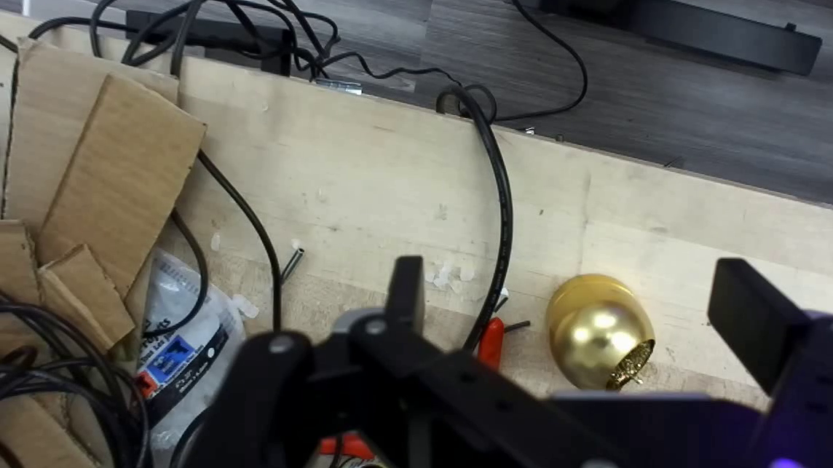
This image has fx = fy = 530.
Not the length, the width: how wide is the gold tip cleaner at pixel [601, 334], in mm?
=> 65 mm
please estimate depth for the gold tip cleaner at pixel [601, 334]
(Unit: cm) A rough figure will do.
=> 32 cm
